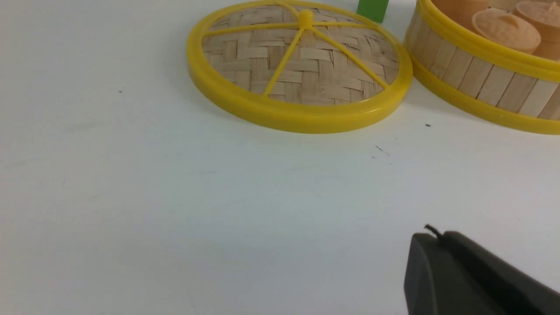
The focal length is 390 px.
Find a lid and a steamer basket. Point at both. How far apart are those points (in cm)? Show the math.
Lid: at (296, 64), depth ≈ 34.7 cm
Steamer basket: at (496, 81), depth ≈ 34.8 cm
Difference across the image ≈ 17.6 cm
Depth difference = 34.8 − 34.7 = 0.1 cm
Straight-line distance = √(difference across the image² + depth difference²) = √(17.6² + 0.1²) = 17.6 cm
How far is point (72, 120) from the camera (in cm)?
31.1
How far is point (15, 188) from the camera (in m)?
0.258
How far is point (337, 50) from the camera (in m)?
0.364
